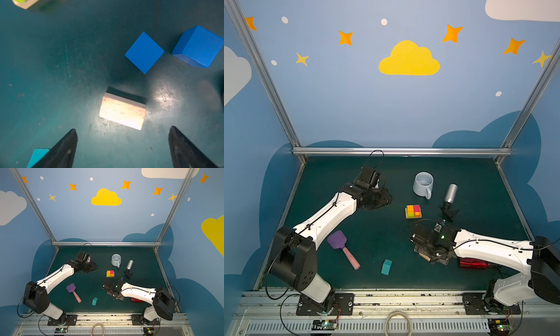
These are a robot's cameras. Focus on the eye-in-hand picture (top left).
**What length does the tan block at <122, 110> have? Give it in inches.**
2.3 inches.

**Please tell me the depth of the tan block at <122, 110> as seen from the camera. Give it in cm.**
13.9 centimeters.

